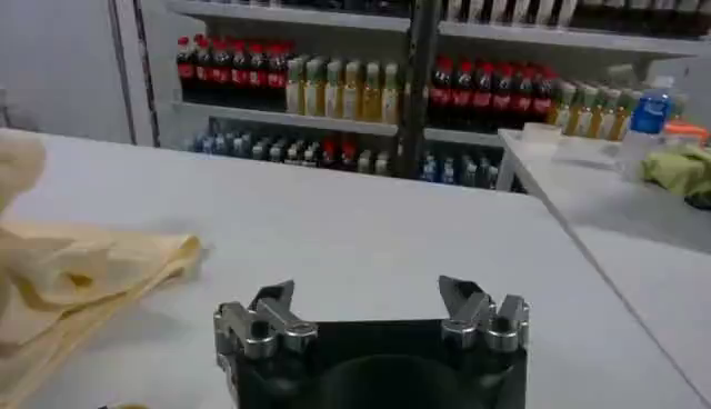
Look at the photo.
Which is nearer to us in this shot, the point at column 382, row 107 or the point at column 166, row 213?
It's the point at column 166, row 213.
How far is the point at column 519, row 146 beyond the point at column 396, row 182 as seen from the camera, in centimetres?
About 35.0 centimetres further away.
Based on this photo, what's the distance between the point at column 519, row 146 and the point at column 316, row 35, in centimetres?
Roughly 103.0 centimetres.
